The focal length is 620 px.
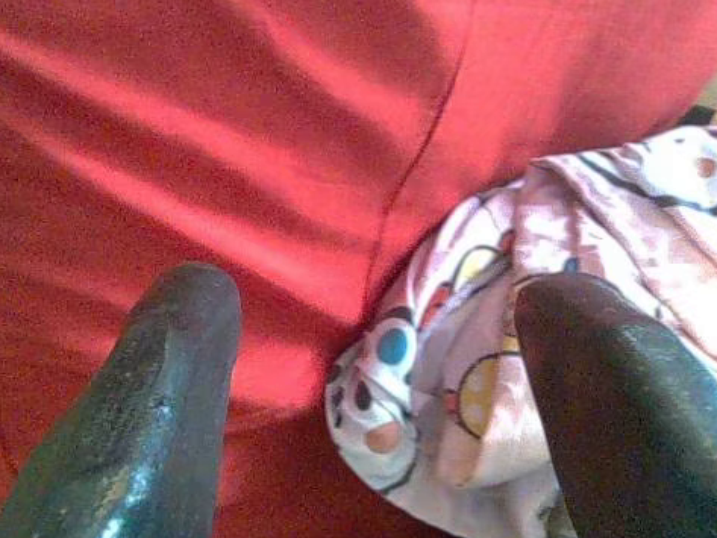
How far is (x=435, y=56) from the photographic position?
0.30 meters

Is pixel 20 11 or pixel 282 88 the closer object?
pixel 20 11

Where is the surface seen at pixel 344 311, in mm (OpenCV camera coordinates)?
(-11, 31, 445)

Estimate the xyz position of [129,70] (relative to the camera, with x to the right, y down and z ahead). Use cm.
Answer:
(-7.8, -6.7, 20.4)

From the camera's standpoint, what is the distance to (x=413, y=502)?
48.8 cm

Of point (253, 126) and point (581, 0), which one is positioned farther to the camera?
point (581, 0)

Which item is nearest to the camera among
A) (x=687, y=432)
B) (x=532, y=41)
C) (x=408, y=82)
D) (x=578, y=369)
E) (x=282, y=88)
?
(x=687, y=432)

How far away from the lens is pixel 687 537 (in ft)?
0.20

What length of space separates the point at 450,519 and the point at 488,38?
358 millimetres

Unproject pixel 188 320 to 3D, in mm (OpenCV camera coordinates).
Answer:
(-22, 7, 79)

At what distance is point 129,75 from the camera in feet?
0.67

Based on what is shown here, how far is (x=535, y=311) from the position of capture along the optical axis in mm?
100

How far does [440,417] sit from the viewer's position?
477 millimetres

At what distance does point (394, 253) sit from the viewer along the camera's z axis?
49.2 centimetres

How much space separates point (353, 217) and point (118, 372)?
12.26 inches

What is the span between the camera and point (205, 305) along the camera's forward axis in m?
0.09

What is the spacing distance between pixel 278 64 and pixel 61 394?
0.19 metres

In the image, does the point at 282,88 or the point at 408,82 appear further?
the point at 408,82

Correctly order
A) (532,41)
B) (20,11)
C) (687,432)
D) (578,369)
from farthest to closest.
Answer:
(532,41)
(20,11)
(578,369)
(687,432)

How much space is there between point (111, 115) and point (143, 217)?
0.154 feet

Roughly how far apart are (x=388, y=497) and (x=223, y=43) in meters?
0.39

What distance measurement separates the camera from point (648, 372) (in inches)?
2.76
